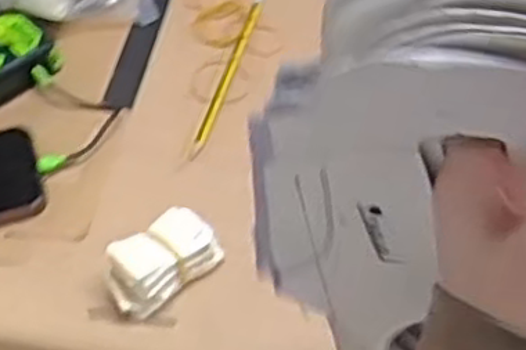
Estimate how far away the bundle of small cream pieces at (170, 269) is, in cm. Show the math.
Edge pixels: (108, 293), (214, 230)
Real size ≈ 7.7 cm
Apparent size = √((214 − 108)² + (293 − 230)²) = 123 px
Focal length ≈ 890 px
Distance = focal length × real size / apparent size = 890 × 7.7 / 123 = 55.7 cm
